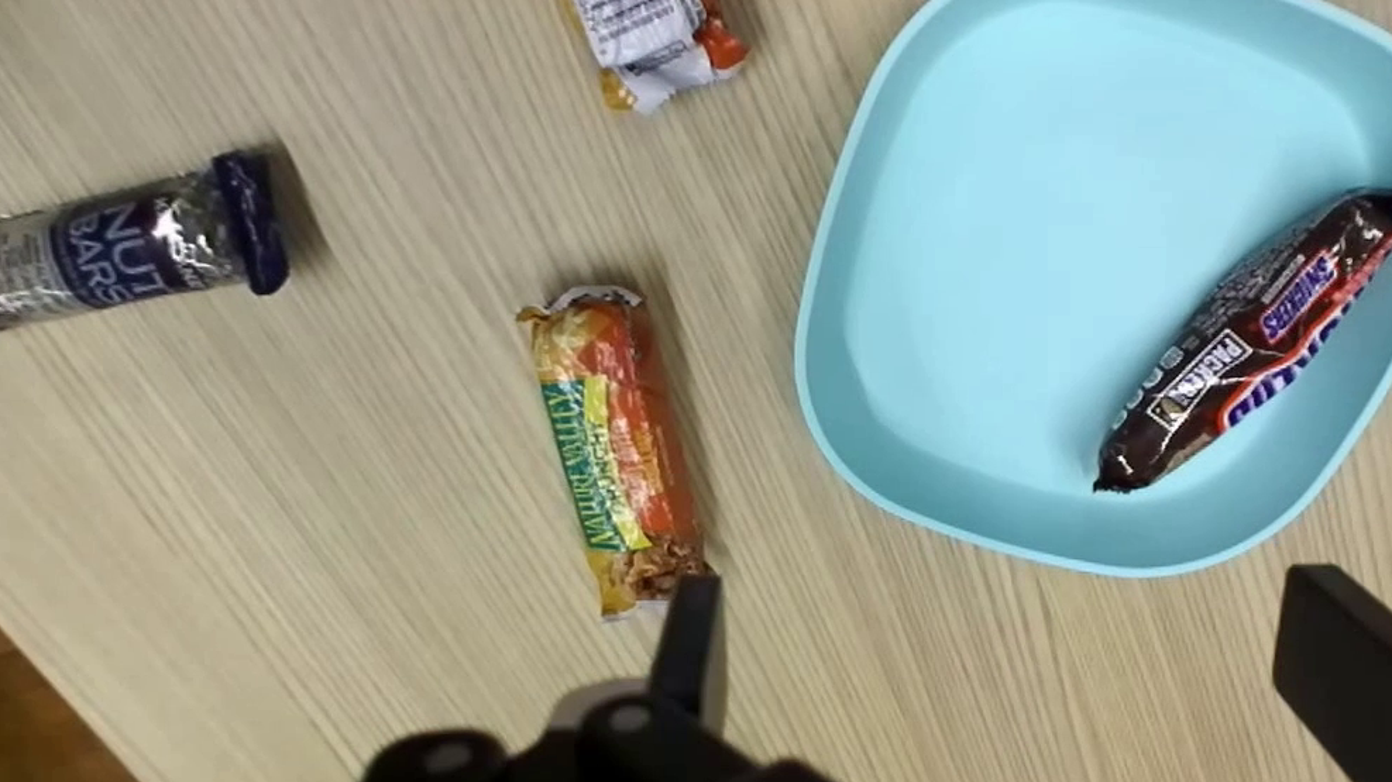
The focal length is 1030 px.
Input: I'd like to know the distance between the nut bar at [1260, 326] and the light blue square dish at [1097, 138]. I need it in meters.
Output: 0.078
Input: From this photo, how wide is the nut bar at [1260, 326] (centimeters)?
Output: 3.7
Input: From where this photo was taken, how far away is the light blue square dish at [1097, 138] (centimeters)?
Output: 32.3
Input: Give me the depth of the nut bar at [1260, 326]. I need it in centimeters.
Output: 32.3
